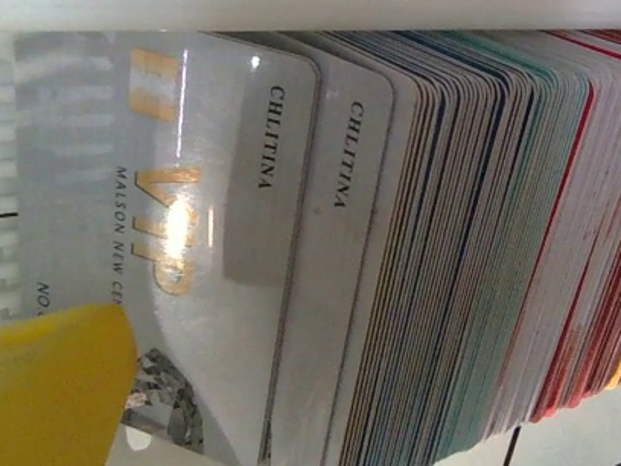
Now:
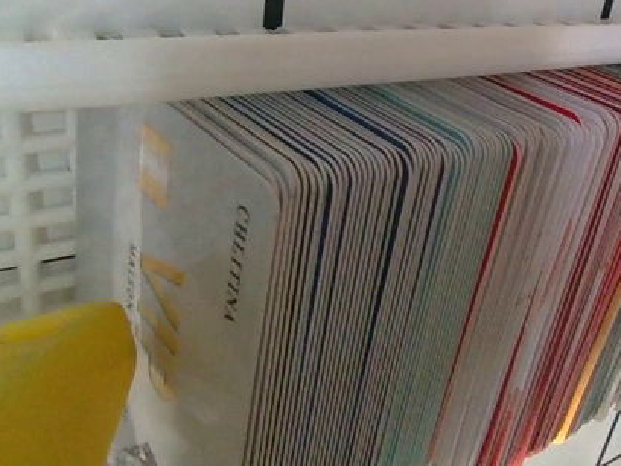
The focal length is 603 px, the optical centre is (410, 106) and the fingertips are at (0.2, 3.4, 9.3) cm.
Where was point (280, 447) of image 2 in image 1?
[381, 347]
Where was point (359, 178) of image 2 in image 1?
[466, 97]
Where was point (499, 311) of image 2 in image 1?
[569, 242]
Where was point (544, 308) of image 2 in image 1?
[607, 245]
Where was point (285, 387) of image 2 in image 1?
[391, 281]
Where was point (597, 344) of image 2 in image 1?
out of view
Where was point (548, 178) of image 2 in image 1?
[617, 118]
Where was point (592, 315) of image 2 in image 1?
out of view
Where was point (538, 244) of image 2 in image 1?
[605, 181]
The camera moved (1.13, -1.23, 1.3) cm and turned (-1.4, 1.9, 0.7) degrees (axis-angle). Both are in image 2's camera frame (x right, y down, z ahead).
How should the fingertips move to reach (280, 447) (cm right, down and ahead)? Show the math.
In image 1: (381, 347)
Lens distortion: small
Corrected for the turn = (381, 347) rotated by (1.4, -1.9, -0.7) degrees = (364, 331)
Shift in y = 331 − 447 = -116 px
Pixels from centre = 331 − 106 = 225 px
Depth = (focal length × move down − pixels from centre × move ahead) / shift = (603 × (-1.23) − 225 × 1.3) / (-116) = (-741.69 − 292.5) / (-116) = -1034.19 / (-116) = 8.9 cm
Right of the camera = (x − centre x) × depth / focal length = (280 − 410) × 8.9 / 603 = -1.9 cm
Down from the camera = (y − centre y) × depth / focal length = (447 − 106) × 8.9 / 603 = 5.0 cm
From the fingertips = (right, down, depth) − fingertips = (-1.9, 5.0, 8.9) − (0.2, 3.4, 9.3) = (-2.1, 1.6, -0.4) cm
Between the fingers? maybe
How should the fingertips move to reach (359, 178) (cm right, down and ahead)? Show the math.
In image 1: (466, 97)
Lens distortion: small
Corrected for the turn = (466, 97) rotated by (1.4, -1.9, -0.7) degrees = (446, 82)
Shift in y = 82 − 178 = -96 px
Pixels from centre = 82 − 106 = -24 px
Depth = (focal length × move down − pixels from centre × move ahead) / shift = (603 × (-1.23) − (-24) × 1.3) / (-96) = (-741.69 − (-31.2)) / (-96) = -710.49 / (-96) = 7.4 cm
Right of the camera = (x − centre x) × depth / focal length = (359 − 410) × 7.4 / 603 = -0.6 cm
Down from the camera = (y − centre y) × depth / focal length = (178 − 106) × 7.4 / 603 = 0.9 cm
From the fingertips = (right, down, depth) − fingertips = (-0.6, 0.9, 7.4) − (0.2, 3.4, 9.3) = (-0.8, -2.5, -1.9) cm
Between the fingers? no
